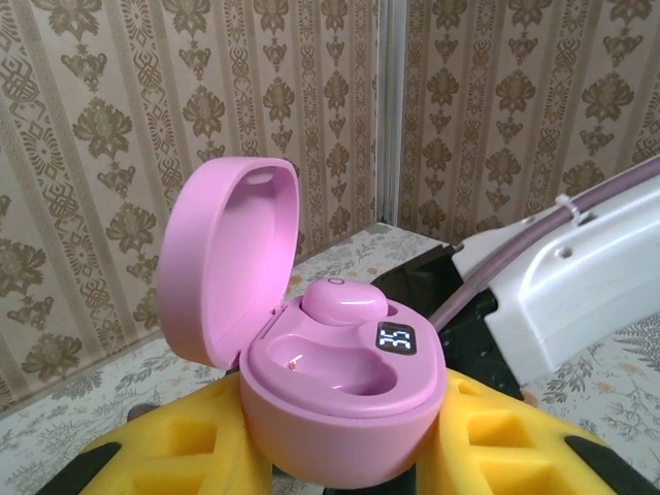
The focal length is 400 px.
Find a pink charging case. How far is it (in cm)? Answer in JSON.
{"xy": [344, 371], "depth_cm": 7.8}
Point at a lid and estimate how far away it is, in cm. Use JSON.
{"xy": [228, 253], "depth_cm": 8.9}
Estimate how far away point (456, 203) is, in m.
0.85
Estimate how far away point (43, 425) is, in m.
0.46
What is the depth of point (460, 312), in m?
0.18
